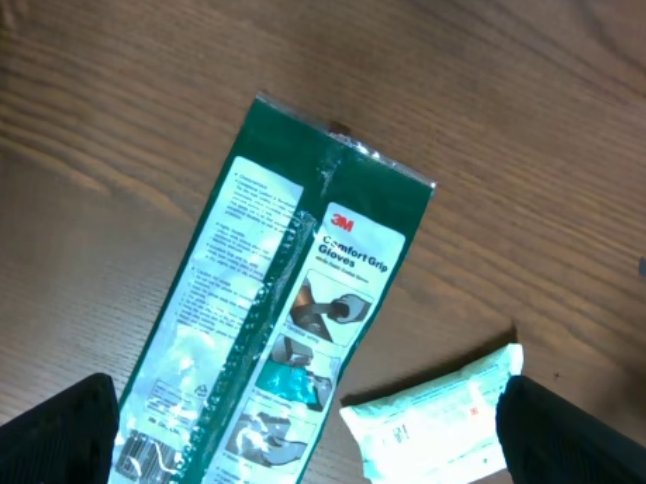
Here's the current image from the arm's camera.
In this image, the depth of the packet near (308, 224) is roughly 306 millimeters.
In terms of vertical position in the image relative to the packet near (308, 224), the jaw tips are further down.
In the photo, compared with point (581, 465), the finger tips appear higher.
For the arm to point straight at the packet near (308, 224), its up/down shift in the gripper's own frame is 53 millimeters down.
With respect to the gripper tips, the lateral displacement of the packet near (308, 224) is 3 millimeters right.
